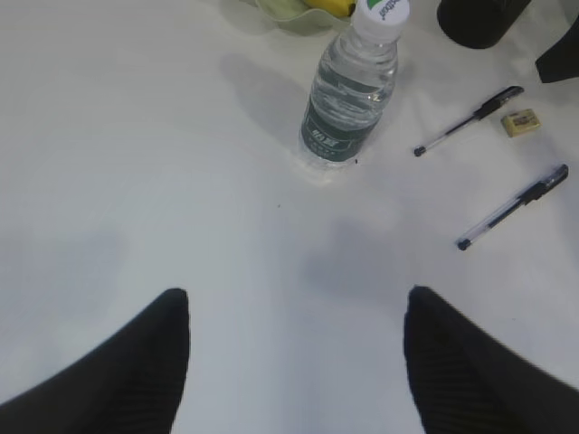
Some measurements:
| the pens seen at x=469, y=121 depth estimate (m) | 0.458 |
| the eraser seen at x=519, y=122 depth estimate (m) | 0.456 |
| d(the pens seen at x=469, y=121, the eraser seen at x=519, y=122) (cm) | 5.0 |
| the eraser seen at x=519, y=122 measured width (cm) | 2.4 |
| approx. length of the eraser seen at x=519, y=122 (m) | 0.034 |
